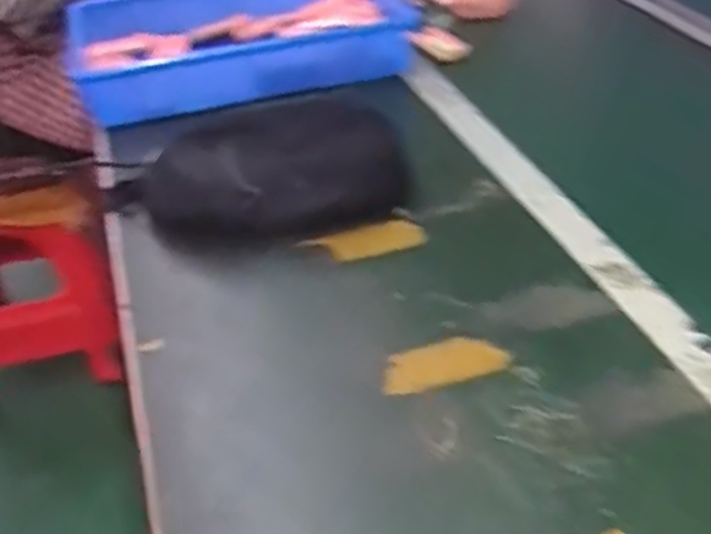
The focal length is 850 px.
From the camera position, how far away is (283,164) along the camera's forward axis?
83.4 cm

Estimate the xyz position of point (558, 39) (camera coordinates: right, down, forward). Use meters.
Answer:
(0.437, -0.490, 1.850)

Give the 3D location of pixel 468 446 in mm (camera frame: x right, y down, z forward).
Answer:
(78, 125, 593)

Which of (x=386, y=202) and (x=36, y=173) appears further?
(x=36, y=173)

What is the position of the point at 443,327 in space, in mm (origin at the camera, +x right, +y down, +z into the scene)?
(72, 50, 696)

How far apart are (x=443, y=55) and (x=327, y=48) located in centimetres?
17.7

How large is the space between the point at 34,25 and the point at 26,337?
0.600m

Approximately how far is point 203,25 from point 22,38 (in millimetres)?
322

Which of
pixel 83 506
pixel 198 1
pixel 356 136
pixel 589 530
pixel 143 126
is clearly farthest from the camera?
pixel 83 506

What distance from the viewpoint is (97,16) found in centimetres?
121.3

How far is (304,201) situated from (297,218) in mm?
20

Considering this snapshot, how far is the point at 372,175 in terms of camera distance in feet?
2.875

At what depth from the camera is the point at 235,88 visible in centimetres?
111.0

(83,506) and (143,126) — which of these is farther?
(83,506)

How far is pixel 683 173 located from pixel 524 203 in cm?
22.2

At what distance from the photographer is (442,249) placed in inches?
31.30

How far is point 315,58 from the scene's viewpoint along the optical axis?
1.120 metres

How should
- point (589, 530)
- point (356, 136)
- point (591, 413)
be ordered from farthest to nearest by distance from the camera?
point (356, 136) > point (591, 413) > point (589, 530)

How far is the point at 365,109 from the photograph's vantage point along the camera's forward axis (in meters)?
0.968

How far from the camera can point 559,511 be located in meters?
0.543

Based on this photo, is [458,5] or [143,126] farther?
[458,5]

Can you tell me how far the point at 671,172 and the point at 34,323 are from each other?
1190mm

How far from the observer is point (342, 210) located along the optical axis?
83.5cm
